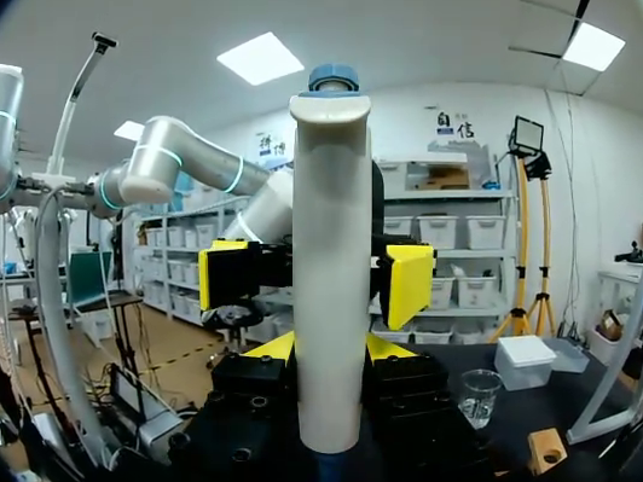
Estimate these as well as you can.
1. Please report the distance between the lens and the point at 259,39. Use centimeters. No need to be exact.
151 cm
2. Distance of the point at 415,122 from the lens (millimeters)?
2156 mm
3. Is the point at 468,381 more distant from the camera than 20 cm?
Yes
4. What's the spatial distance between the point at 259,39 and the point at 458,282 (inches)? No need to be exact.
94 in
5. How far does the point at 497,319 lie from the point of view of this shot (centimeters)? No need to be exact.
168 cm
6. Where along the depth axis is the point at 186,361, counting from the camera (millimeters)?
1817 mm
